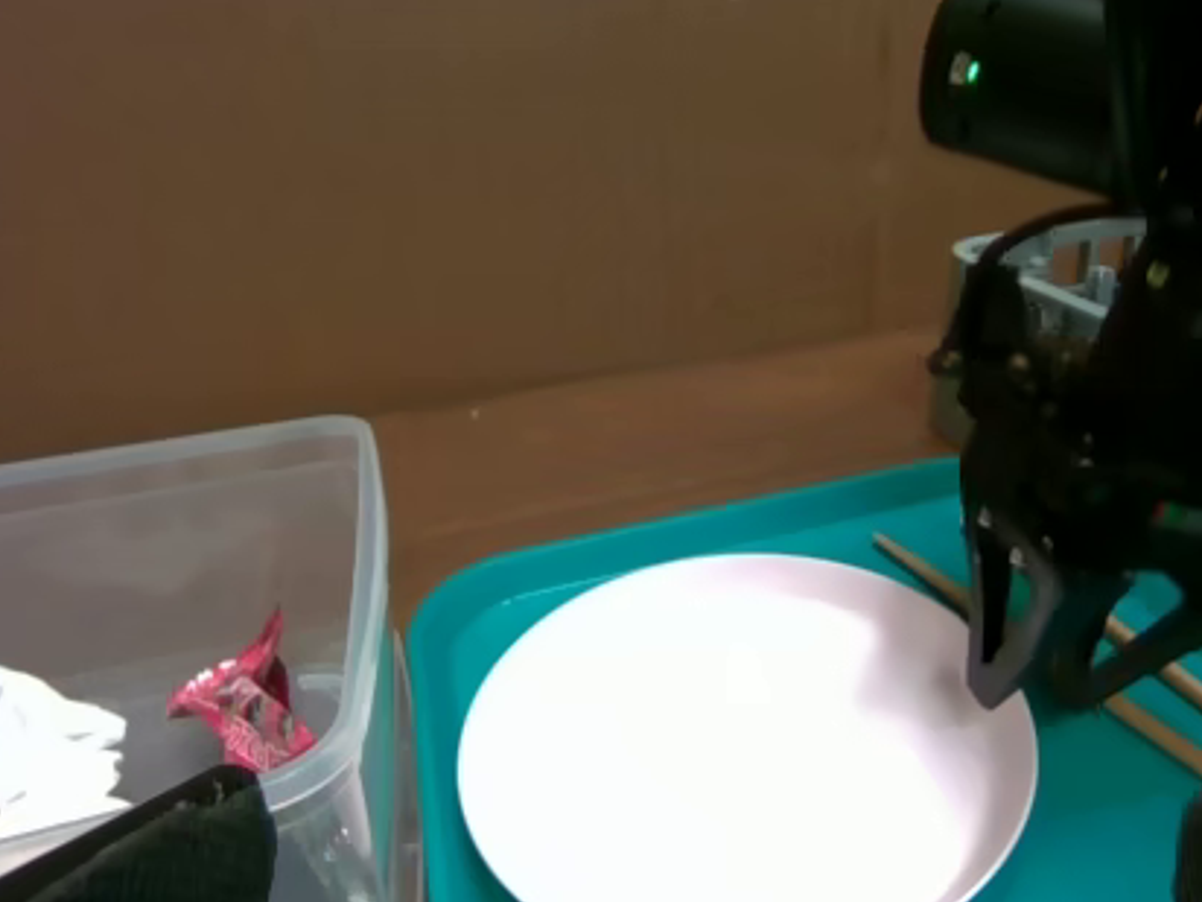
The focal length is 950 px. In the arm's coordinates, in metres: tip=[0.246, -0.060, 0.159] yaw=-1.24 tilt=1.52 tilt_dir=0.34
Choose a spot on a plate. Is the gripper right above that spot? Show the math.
Plate: at (742, 760)
Going straight down, the gripper lands: below the image
Gap right in the image ≈ 0.000 m
Gap up in the image ≈ 0.166 m
Image right, in the arm's axes = (cos(yaw), sin(yaw)) = (cos(-1.24), sin(-1.24)) = (0.325, -0.946)
Image up, in the arm's axes = (-sin(yaw), cos(yaw)) = (0.946, 0.325)
Move = gap right · image right + gap up · image up = 0.000 · (0.325, -0.946) + 0.166 · (0.946, 0.325) = (0.157, 0.054) m
Target = tip + move = (0.246, -0.060) + (0.157, 0.054) = (0.403, -0.006) m
Length of the move = √(0.157² + 0.054²) = 0.166 m
Lined up (within 0.02 m)? 0.166 ≥ 0.02, so no
